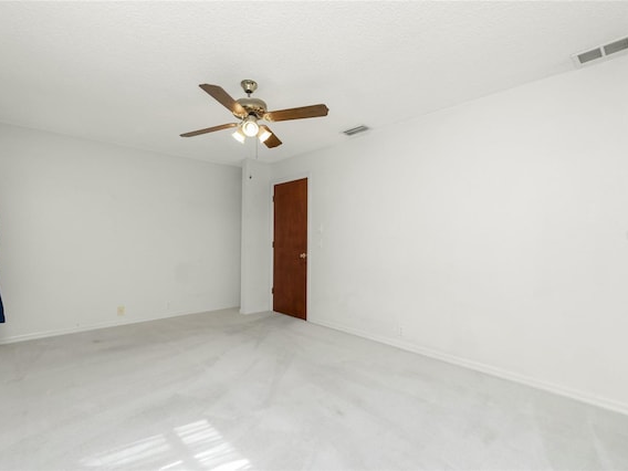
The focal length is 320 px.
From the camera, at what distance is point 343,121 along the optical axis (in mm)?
3597

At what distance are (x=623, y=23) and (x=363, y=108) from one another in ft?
6.28

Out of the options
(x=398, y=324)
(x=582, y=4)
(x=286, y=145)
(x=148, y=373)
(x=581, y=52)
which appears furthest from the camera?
(x=286, y=145)

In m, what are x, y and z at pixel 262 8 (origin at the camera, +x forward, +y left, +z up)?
(1.85, 0.30, 1.32)

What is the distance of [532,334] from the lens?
8.84 ft

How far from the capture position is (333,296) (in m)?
4.42

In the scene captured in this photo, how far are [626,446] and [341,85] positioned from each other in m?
3.16

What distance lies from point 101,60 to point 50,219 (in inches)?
103

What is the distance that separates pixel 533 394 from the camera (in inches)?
99.5

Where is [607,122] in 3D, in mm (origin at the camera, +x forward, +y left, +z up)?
(2374, -2174, 839)

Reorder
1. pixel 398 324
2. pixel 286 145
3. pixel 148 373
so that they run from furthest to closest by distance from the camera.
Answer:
pixel 286 145 → pixel 398 324 → pixel 148 373

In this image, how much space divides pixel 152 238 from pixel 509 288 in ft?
15.3

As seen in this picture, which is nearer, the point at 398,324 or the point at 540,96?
the point at 540,96

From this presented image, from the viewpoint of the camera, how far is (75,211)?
4176mm

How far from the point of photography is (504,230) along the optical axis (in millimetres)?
2868

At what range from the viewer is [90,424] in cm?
208

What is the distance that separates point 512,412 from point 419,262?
1.58m

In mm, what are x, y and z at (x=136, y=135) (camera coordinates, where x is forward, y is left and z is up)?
(4089, 2292, 1291)

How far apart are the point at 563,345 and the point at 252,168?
14.9ft

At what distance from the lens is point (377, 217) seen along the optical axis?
3.91 meters

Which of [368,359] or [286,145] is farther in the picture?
[286,145]

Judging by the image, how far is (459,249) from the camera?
10.4ft

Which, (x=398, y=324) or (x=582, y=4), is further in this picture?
(x=398, y=324)
